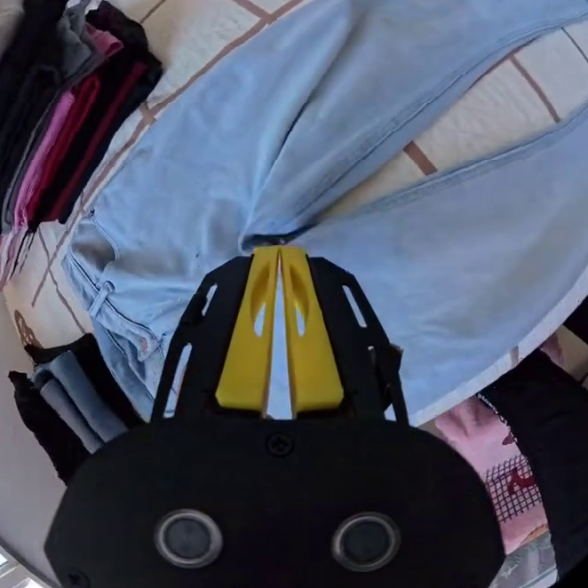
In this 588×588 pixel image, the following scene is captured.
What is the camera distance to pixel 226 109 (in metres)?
0.22

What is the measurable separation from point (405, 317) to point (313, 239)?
128 millimetres

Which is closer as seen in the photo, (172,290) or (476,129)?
(476,129)

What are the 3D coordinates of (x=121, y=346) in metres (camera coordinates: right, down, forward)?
(-0.300, 0.105, 0.373)

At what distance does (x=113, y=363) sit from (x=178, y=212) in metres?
0.32

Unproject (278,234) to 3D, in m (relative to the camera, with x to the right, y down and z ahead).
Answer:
(-0.016, -0.061, 0.254)

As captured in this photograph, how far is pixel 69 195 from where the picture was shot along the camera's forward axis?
0.31 metres

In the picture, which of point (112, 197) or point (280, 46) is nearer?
point (280, 46)

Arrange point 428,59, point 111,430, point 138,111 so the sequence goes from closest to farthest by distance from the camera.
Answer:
point 428,59
point 138,111
point 111,430

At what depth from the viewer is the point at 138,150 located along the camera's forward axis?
0.835 ft

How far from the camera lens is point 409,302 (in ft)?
0.81

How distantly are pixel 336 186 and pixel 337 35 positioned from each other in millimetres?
166

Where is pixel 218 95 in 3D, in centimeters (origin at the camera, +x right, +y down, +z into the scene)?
(-8.3, -22.1, 21.2)

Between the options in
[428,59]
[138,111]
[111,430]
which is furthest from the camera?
[111,430]

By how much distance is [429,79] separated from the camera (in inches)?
6.87

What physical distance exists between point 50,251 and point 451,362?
2.517ft

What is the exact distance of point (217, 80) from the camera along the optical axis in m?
0.20

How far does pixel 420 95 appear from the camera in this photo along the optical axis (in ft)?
0.60

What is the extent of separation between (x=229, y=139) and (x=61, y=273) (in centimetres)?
47.8

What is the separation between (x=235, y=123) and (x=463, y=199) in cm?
25.6

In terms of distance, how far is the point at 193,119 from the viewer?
0.753 feet

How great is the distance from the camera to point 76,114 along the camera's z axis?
189 mm

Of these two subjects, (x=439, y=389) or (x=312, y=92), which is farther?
(x=439, y=389)
